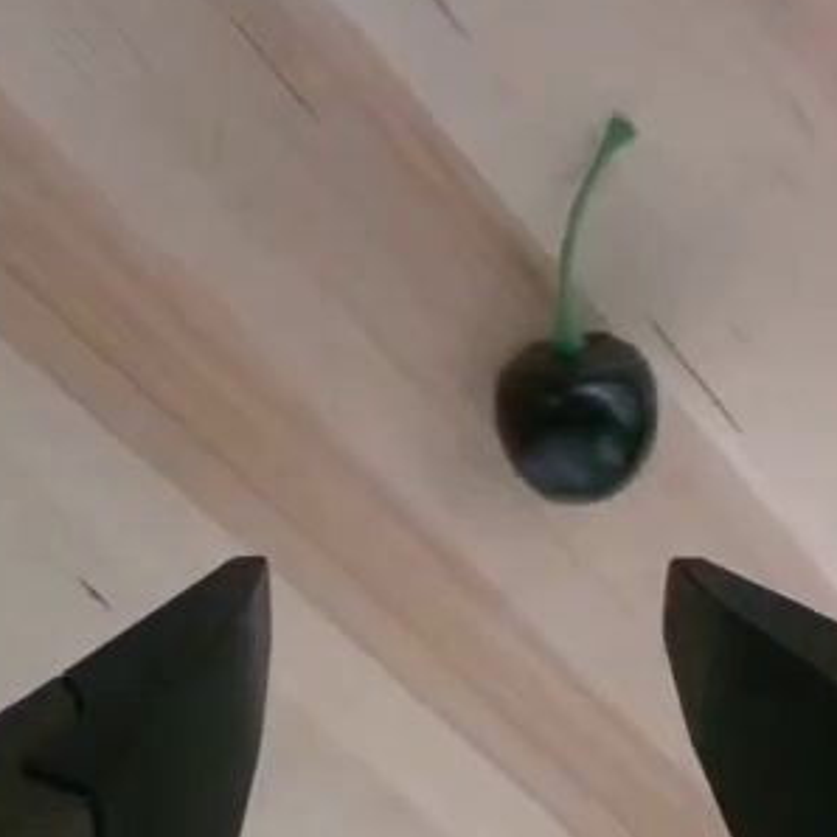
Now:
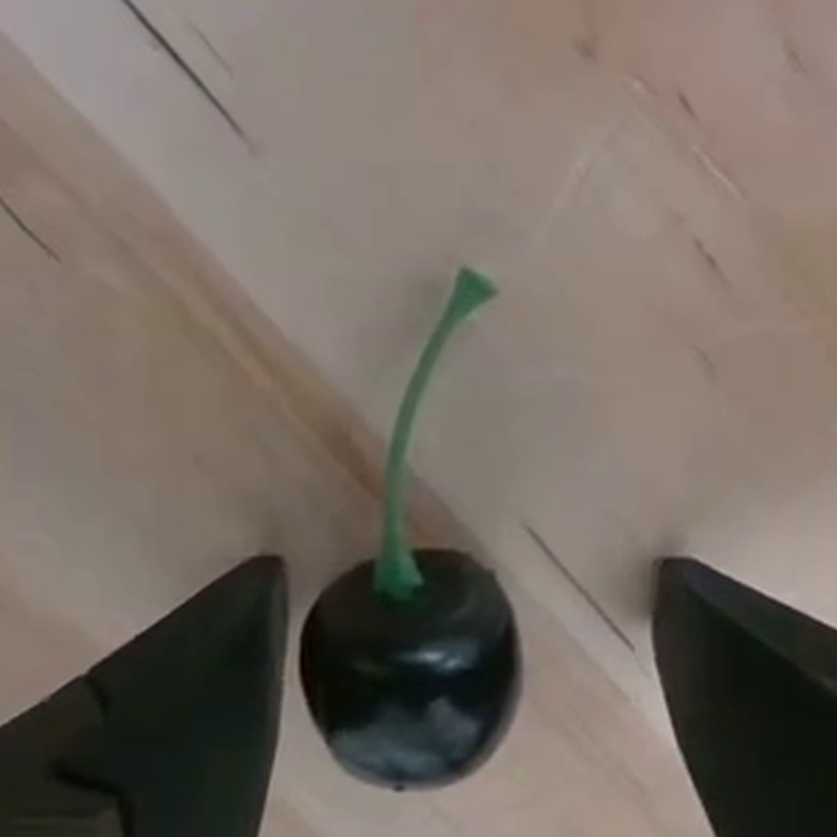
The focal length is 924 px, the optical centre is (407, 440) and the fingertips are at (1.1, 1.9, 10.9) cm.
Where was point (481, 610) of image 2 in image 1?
[633, 370]
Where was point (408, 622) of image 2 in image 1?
[581, 368]
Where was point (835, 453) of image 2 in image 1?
out of view
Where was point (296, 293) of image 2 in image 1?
[490, 141]
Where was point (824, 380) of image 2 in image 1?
out of view
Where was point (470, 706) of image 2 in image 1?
[620, 442]
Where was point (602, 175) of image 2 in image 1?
[718, 48]
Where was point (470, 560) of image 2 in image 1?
[617, 339]
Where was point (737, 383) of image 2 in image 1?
[818, 205]
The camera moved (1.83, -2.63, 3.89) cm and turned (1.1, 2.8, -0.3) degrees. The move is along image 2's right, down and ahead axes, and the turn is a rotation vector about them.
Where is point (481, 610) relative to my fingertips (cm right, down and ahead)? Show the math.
Same point in image 1: (633, 370)
Lens distortion: small
Without the rotation = (633, 370) rotated by (-1.1, -2.8, 0.3) degrees = (586, 390)
Parallax in y = 390 - 610 = -220 px
Pixels from centre = 390 - 440 = -50 px
Depth = (focal length × move down - pixels from centre × move ahead) / parallax = (924 × (-2.63) - (-50) × 3.89) / (-220) = (-2430.12 - (-194.5)) / (-220) = -2235.62 / (-220) = 10.2 cm
Right of the camera = (x - centre x) × depth / focal length = (481 - 407) × 10.2 / 924 = 0.8 cm
Down from the camera = (y - centre y) × depth / focal length = (610 - 440) × 10.2 / 924 = 1.9 cm
Offset = (right, down, depth) - fingertips = (0.8, 1.9, 10.2) - (1.1, 1.9, 10.9) = (-0.3, 0.0, -0.7) cm
Would the fingertips close on that exact spot? yes
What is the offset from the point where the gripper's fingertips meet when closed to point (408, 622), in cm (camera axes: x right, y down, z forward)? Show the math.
Same point in image 1: (581, 368)
Lens distortion: small
Without the rotation = (581, 368) rotated by (-1.1, -2.8, 0.3) degrees = (535, 387)
Parallax in y = 387 - 622 = -235 px
Pixels from centre = 387 - 440 = -53 px
Depth = (focal length × move down - pixels from centre × move ahead) / parallax = (924 × (-2.63) - (-53) × 3.89) / (-235) = (-2430.12 - (-206.17)) / (-235) = -2223.95 / (-235) = 9.5 cm
Right of the camera = (x - centre x) × depth / focal length = (408 - 407) × 9.5 / 924 = 0.0 cm
Down from the camera = (y - centre y) × depth / focal length = (622 - 440) × 9.5 / 924 = 1.9 cm
Offset = (right, down, depth) - fingertips = (0.0, 1.9, 9.5) - (1.1, 1.9, 10.9) = (-1.1, 0.0, -1.4) cm
Would the fingertips close on that exact spot? yes
